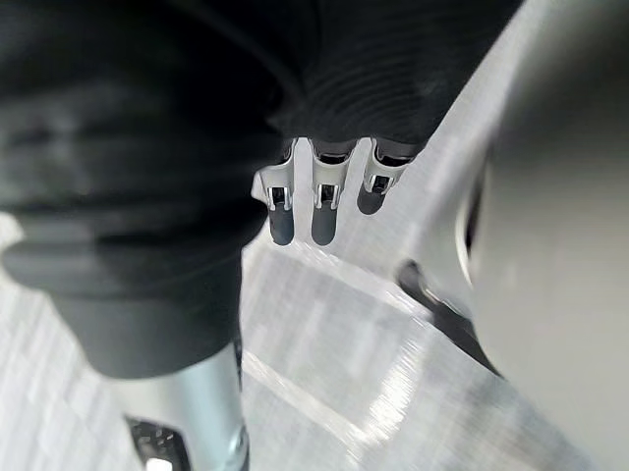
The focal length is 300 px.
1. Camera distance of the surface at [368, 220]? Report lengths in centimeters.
Roughly 55.7 centimeters.
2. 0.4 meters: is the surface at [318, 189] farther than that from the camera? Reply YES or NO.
NO.
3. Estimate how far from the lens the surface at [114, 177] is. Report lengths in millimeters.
Roughly 42 millimeters.
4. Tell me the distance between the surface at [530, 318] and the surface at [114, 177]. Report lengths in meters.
Roughly 0.178 meters.
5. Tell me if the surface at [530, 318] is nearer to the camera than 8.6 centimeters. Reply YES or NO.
NO.
